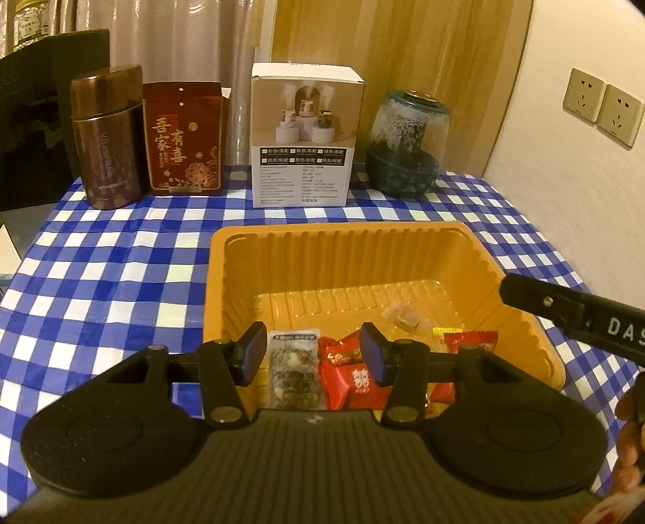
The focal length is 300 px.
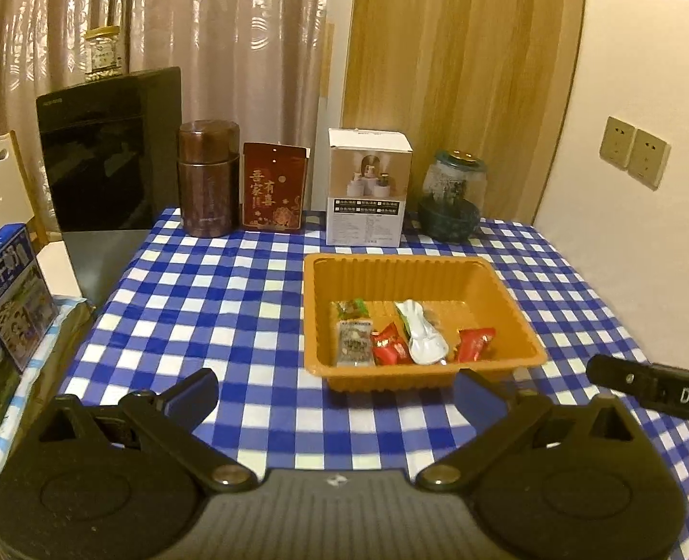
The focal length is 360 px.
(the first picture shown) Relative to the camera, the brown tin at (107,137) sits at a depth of 12 in.
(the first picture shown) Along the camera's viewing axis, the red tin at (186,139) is 14 in out.
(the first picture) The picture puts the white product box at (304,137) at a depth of 14 in.
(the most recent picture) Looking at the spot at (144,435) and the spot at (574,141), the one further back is the spot at (574,141).
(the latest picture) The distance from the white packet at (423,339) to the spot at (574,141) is 24 in.
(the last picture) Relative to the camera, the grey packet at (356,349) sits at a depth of 16 in.
